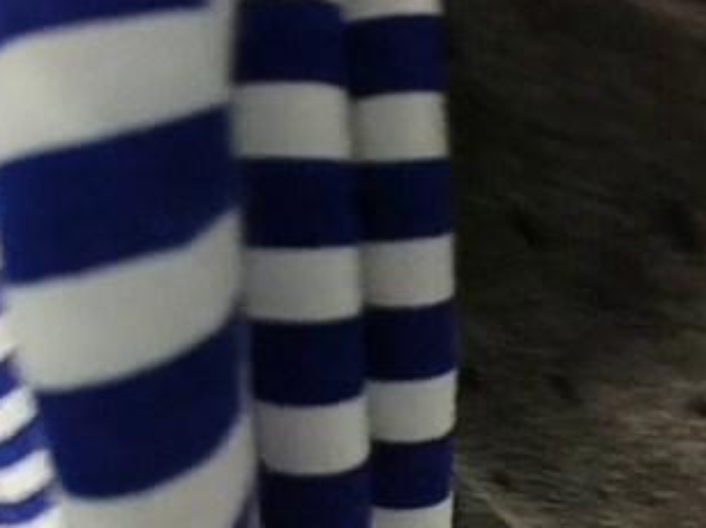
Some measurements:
Input: The spot at (421, 282) is how far from the camera in cm?
Output: 6.5cm
Input: What depth would a depth sensor at the camera report for the spot at (141, 519) in cm?
Output: 4.8cm
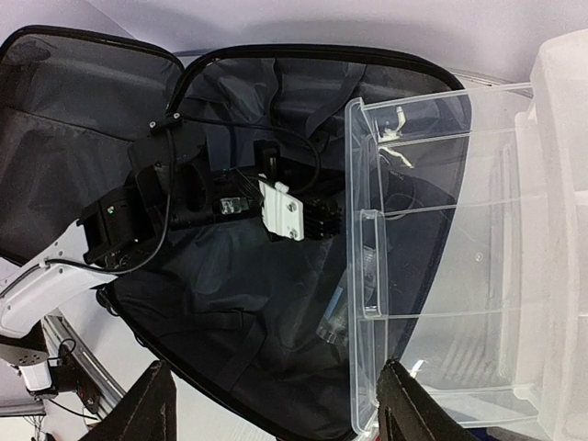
Input: The spot at (40, 100) is how far from the camera in cm?
Output: 47.6cm
Input: What depth would a depth sensor at the camera report for the spot at (98, 417) in cm?
Output: 51.8cm
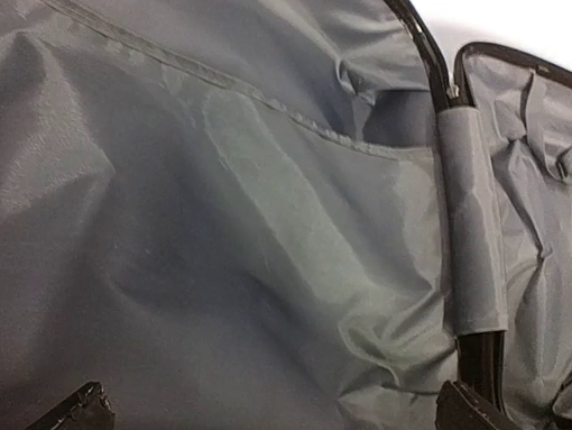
Input: The spot at (348, 34) is how far from the camera in cm?
Output: 36.2cm
Input: What depth would a depth sensor at the camera report for the spot at (358, 147) in cm?
Output: 30.9cm
